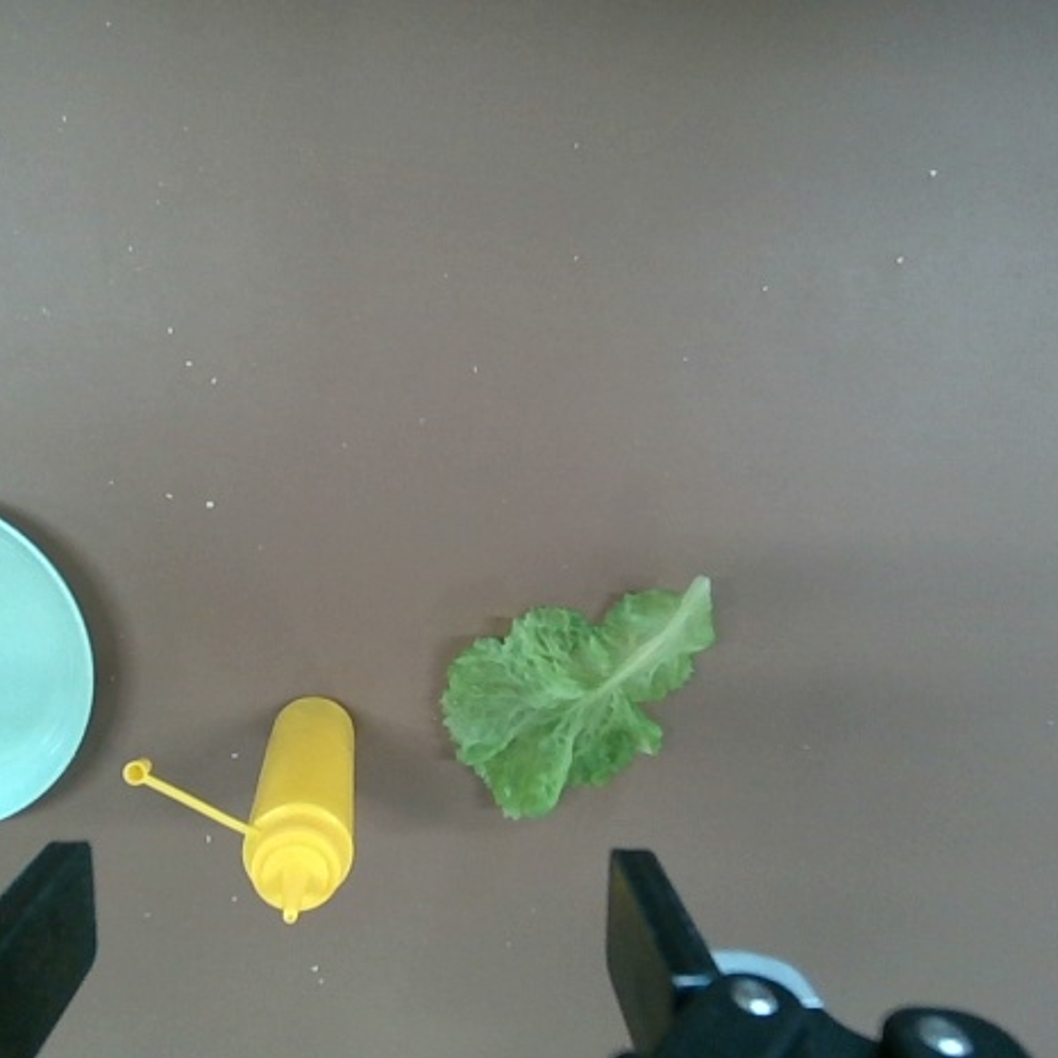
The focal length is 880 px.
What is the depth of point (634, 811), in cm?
52.4
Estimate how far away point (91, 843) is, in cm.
52.8
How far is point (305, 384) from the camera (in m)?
0.476
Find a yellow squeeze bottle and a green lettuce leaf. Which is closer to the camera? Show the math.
Yellow squeeze bottle: pixel (303, 818), depth ≈ 37.4 cm
Green lettuce leaf: pixel (543, 702), depth ≈ 49.2 cm
Depths: 37.4 < 49.2
Closer to the camera: yellow squeeze bottle
